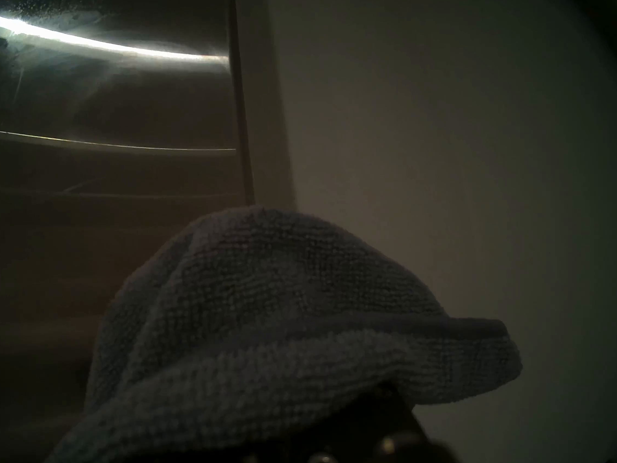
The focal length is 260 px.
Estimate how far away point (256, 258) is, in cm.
7.5
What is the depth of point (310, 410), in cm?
5.7
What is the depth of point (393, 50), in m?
0.26
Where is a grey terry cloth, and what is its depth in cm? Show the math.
Pixel: (265, 316)
Endpoints: (199, 219), (282, 434)
Apparent size = sqrt((282 - 199)^2 + (434 - 219)^2) = 230 px
Real size ≈ 6.0 cm
Distance from the camera = focal length * real size / apparent size = 260 * 6.0 / 230 = 6.8 cm
